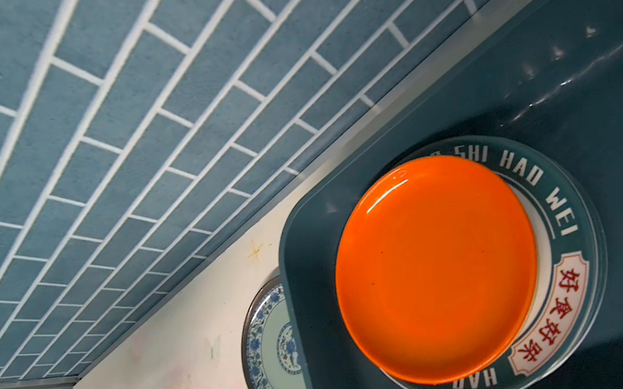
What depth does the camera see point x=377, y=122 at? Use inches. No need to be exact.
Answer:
15 inches
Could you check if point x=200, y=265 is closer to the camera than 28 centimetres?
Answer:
nope
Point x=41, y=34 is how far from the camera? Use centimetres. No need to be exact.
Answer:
29 centimetres
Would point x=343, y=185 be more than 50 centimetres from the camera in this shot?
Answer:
nope
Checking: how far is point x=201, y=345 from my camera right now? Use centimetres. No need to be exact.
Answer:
50 centimetres
